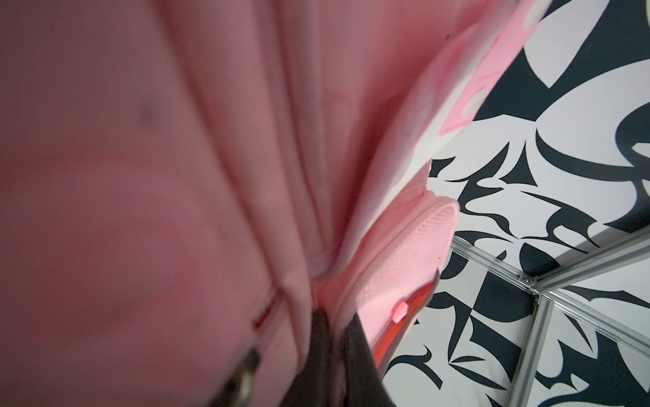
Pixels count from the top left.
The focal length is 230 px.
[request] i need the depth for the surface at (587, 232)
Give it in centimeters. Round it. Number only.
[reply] 47
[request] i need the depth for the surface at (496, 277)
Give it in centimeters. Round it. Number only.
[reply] 71
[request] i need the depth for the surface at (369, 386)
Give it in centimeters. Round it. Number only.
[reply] 6
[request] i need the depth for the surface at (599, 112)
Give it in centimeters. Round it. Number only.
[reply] 32
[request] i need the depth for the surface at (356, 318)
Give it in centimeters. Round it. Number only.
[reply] 8
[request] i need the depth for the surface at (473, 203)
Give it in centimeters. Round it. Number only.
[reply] 61
